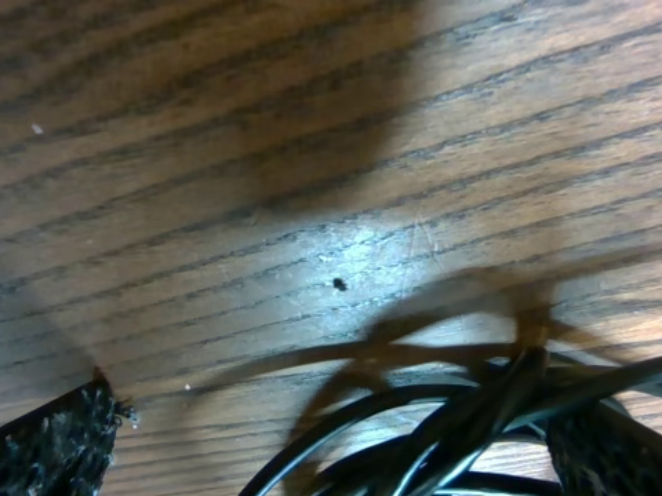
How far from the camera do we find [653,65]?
63mm

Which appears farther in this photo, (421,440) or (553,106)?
(421,440)

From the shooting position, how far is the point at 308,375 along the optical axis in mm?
98

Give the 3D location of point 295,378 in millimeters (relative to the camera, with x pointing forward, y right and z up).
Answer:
(98, -8, -28)

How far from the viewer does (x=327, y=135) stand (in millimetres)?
67

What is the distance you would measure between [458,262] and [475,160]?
0.02 meters

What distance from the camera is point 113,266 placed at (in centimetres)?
7.8

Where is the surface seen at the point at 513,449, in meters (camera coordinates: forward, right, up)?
(0.117, 0.048, -0.053)

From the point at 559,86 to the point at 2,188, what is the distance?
8.5cm

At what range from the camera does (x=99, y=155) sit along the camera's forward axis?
0.07m

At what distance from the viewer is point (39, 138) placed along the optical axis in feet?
0.21

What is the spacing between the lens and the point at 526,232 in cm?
7.9

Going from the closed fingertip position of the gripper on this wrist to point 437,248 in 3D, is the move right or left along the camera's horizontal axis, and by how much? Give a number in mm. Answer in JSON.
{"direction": "right", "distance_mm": 19}

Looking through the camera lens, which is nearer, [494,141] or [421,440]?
[494,141]

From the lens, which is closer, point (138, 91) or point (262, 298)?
point (138, 91)

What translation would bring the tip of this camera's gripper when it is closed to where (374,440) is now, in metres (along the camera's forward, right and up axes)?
(0.015, 0.011, -0.014)

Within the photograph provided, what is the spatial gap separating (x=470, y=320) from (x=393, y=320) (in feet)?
0.05

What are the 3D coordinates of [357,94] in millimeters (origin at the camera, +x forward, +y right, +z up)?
(63, 4, 22)

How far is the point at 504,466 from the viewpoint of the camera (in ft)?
0.40

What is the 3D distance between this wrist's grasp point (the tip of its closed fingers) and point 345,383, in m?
0.007

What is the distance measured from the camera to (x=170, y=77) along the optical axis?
0.06 metres

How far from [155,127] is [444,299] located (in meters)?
0.06

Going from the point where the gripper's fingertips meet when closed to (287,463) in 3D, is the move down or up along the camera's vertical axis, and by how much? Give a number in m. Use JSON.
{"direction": "down", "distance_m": 0.017}

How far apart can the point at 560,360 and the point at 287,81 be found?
0.09 metres

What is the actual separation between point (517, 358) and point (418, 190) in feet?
0.16
